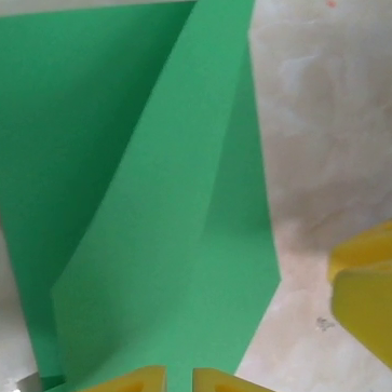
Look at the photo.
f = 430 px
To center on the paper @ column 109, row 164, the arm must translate left.
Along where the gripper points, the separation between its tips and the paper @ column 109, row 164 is 0.054 metres.
